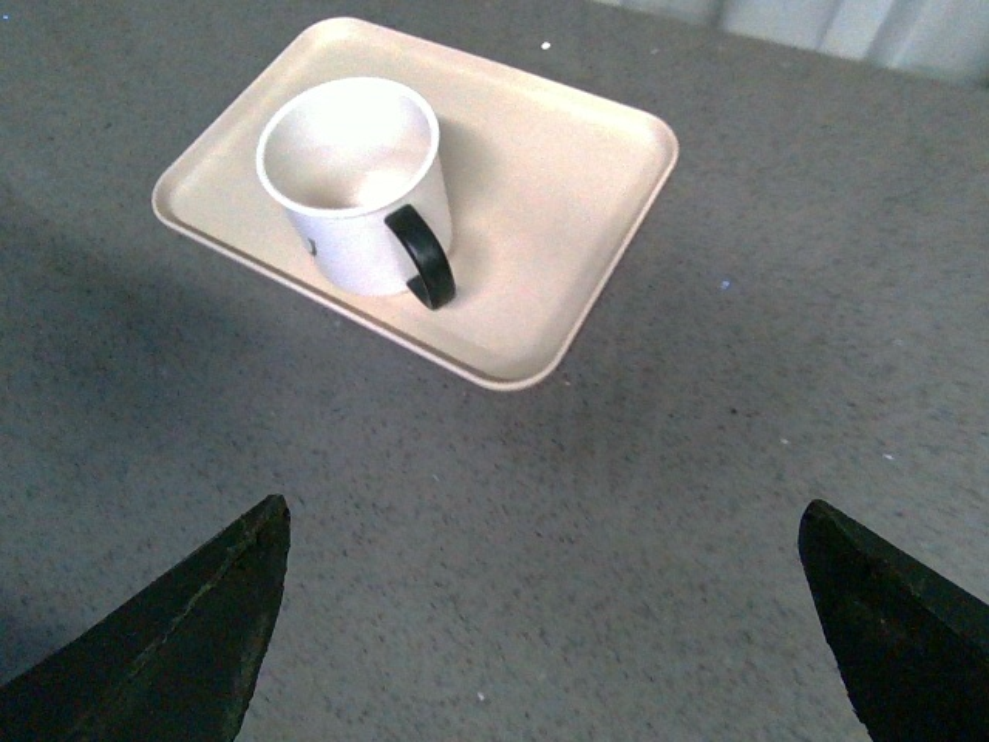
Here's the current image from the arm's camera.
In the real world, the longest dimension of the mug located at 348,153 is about 11.7 centimetres.
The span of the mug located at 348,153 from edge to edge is 8.1 centimetres.
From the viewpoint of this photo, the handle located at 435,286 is 31.5 centimetres away.
